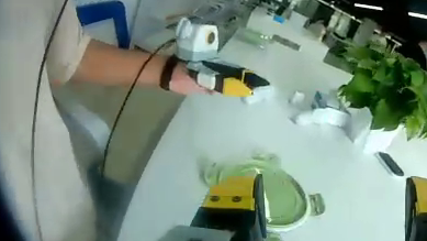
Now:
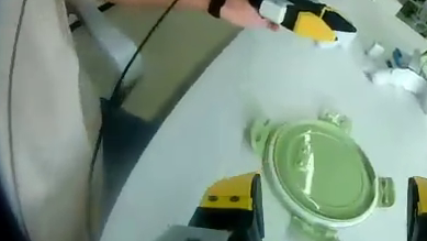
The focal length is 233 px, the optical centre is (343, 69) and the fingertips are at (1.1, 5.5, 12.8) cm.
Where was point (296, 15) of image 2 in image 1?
[223, 82]
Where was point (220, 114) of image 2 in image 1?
[180, 164]
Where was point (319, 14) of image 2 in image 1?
[241, 77]
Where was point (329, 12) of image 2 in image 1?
[248, 73]
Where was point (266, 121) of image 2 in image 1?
[213, 164]
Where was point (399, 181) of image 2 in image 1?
[327, 195]
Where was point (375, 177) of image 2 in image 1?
[306, 194]
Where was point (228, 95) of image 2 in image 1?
[184, 149]
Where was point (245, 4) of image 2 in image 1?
[186, 77]
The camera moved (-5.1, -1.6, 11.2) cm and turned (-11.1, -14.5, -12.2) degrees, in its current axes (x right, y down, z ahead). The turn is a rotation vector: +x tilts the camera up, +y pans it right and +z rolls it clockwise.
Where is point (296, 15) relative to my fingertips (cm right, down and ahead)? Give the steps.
Same point in image 1: (223, 82)
Lens distortion: too large to triangulate
Estimated depth ≈ 26.0 cm
Right of the camera ≈ -5.3 cm
Down from the camera ≈ -6.2 cm
Offset = (right, down, depth) - fingertips = (-5.3, -6.2, 26.0) - (1.1, 5.5, 12.8) = (-6.4, -11.7, 13.2) cm
Between the fingers? no
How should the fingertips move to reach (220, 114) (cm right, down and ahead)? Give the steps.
Same point in image 1: (180, 164)
Lens distortion: too large to triangulate
Estimated depth ≈ 25.0 cm
Right of the camera ≈ -14.9 cm
Down from the camera ≈ 5.5 cm
Offset = (right, down, depth) - fingertips = (-14.9, 5.5, 25.0) - (1.1, 5.5, 12.8) = (-16.0, 0.0, 12.2) cm
Between the fingers? no
